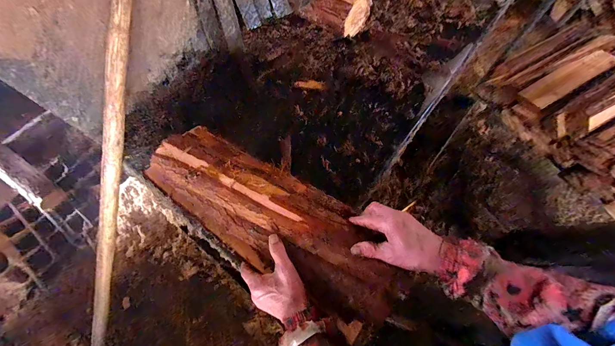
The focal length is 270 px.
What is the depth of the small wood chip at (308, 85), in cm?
63.0
